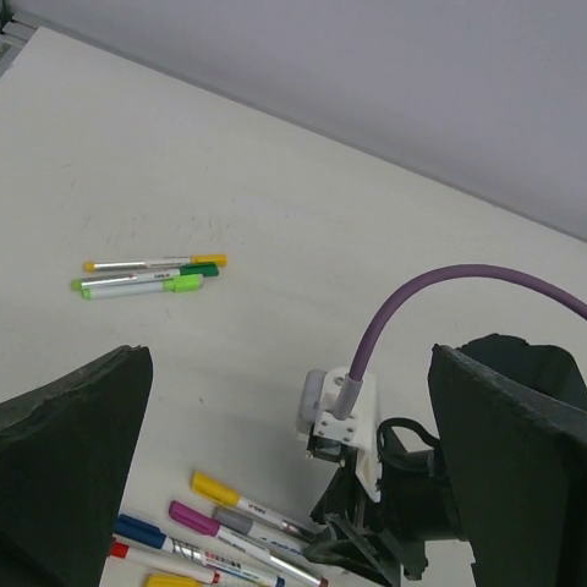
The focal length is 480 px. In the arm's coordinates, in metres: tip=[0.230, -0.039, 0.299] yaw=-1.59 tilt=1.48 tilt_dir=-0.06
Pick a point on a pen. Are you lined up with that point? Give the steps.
Pen: at (186, 516)
Going straight down, the gripper lands at: (146, 511)
Gap right in the image ≈ 0.029 m
Gap up in the image ≈ -0.003 m
Image right, in the arm's axes = (cos(yaw), sin(yaw)) = (cos(-1.59), sin(-1.59)) = (-0.019, -1.000)
Image up, in the arm's axes = (-sin(yaw), cos(yaw)) = (1.000, -0.019)
Move = gap right × image right + gap up × image up = 0.029 × (-0.019, -1.000) + (-0.003) × (1.000, -0.019) = (-0.004, -0.029) m
Target = tip + move = (0.230, -0.039) + (-0.004, -0.029) = (0.226, -0.068) m
Distance to move = √((-0.004)² + (-0.029)²) = 0.029 m
Lined up (within 0.02 m)? 0.029 ≥ 0.02, so no
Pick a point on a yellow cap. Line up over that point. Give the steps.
Yellow cap: at (208, 488)
Going straight down, the gripper lands at: (146, 511)
Gap right in the image ≈ 0.044 m
Gap up in the image ≈ 0.019 m
Image right, in the arm's axes = (cos(yaw), sin(yaw)) = (cos(-1.59), sin(-1.59)) = (-0.019, -1.000)
Image up, in the arm's axes = (-sin(yaw), cos(yaw)) = (1.000, -0.019)
Move = gap right × image right + gap up × image up = 0.044 × (-0.019, -1.000) + 0.019 × (1.000, -0.019) = (0.018, -0.044) m
Target = tip + move = (0.230, -0.039) + (0.018, -0.044) = (0.248, -0.083) m
Distance to move = √(0.018² + (-0.044)²) = 0.048 m
Lined up already (within 0.02 m)? 0.048 ≥ 0.02, so no
